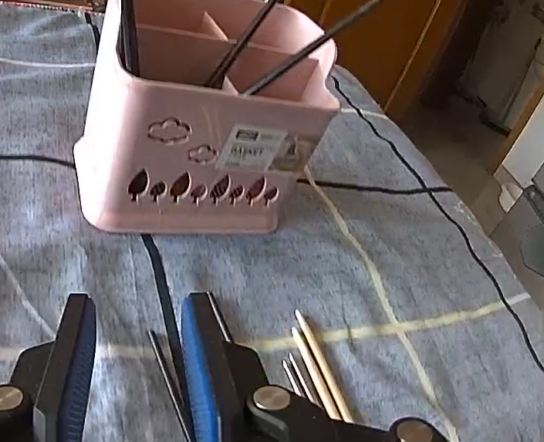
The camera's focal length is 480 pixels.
**camera to the spot at column 231, row 255 distance pls
Reply in plain English.**
Close to 0.318 metres.

**Find the pink utensil caddy. Give the pixel, then the depth in metres.**
column 203, row 139, 0.273 metres

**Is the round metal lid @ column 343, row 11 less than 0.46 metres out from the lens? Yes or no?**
The camera can't see the round metal lid from here.

